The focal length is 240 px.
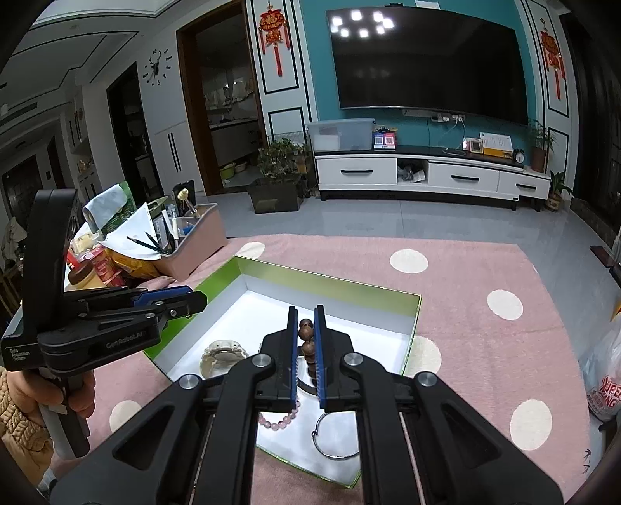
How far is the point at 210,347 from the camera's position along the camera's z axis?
10.17 inches

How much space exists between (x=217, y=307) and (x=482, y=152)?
2113 millimetres

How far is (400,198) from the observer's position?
5.666ft

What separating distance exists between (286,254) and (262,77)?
1983 mm

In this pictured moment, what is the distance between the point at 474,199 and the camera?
150.6 centimetres

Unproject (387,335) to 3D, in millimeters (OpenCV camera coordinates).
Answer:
(103, 108, 283)

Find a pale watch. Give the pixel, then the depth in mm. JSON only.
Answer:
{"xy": [223, 355], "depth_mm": 263}

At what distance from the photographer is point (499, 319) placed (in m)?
0.256

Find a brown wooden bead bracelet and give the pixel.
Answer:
[306, 345]

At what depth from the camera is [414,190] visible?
1617mm

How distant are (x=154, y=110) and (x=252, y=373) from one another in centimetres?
324.6

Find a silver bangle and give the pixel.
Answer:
(329,442)

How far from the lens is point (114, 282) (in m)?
0.393

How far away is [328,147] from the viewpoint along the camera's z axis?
1.650 m

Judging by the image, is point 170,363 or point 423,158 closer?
point 170,363

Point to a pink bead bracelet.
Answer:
[277,420]

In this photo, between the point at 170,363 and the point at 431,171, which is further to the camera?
the point at 431,171

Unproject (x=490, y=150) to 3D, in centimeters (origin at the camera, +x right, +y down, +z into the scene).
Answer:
(151.0, -83.7, 140.2)

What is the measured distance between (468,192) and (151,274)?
193.2 centimetres

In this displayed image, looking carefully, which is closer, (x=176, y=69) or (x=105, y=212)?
(x=105, y=212)

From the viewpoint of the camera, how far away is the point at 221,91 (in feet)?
10.765
